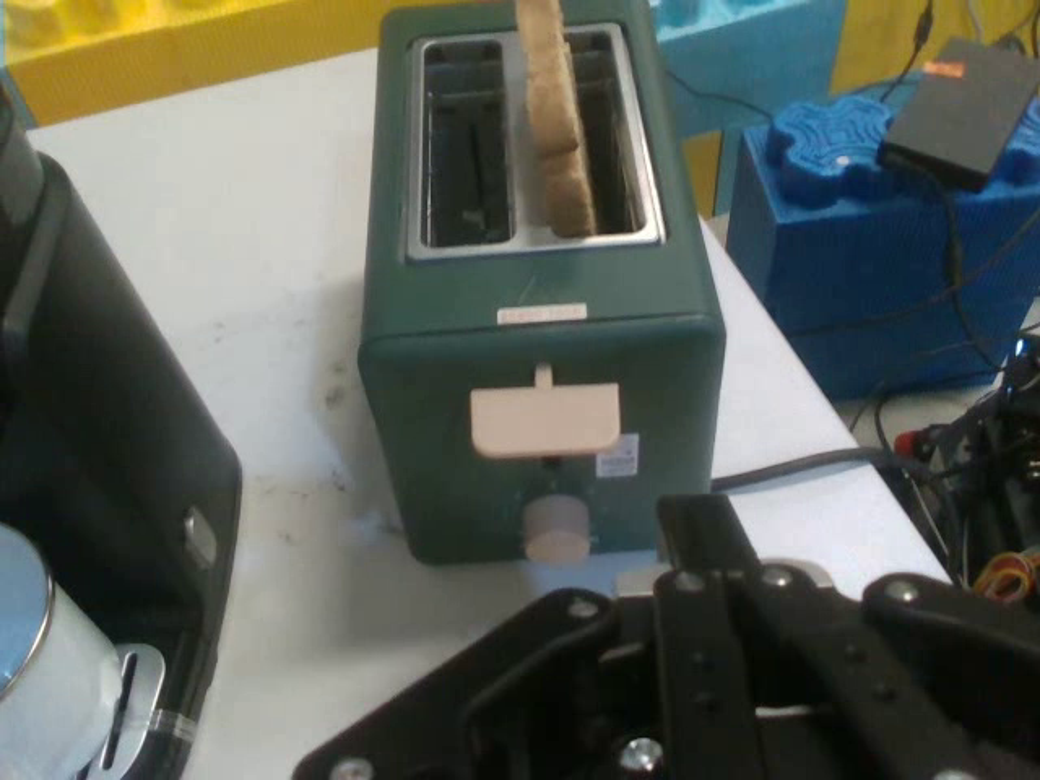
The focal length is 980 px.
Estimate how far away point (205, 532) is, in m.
0.422
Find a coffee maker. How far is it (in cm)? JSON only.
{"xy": [98, 457], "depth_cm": 34.6}
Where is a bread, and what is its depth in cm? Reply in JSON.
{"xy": [558, 114], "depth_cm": 33.3}
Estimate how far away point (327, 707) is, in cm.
40.9
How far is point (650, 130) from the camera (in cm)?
38.8
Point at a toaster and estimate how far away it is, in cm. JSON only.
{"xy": [545, 294], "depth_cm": 33.4}
